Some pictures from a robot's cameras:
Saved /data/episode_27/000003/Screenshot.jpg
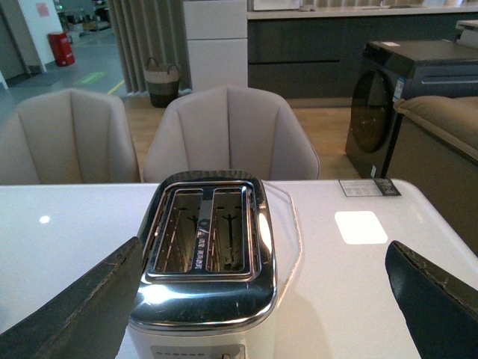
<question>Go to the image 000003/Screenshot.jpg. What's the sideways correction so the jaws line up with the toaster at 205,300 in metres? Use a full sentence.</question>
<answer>The lateral offset of the toaster at 205,300 from the gripper fingertips is 0.038 m to the left.</answer>
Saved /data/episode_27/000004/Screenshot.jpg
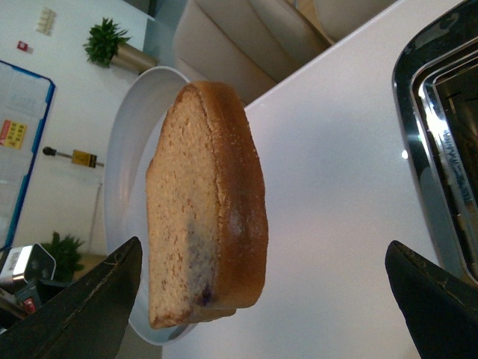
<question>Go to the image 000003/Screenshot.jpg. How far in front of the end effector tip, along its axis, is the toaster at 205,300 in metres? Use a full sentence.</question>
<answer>The approach depth from the fingertips to the toaster at 205,300 is about 0.100 m.</answer>
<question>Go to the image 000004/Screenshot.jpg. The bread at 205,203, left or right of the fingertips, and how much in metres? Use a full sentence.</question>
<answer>Relative to the jaws, the side-to-side position of the bread at 205,203 is 0.020 m to the left.</answer>
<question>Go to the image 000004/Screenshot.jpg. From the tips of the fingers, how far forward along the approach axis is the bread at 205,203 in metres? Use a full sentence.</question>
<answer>For the fingertips to be even with the bread at 205,203, the arm must advance 0.015 m.</answer>
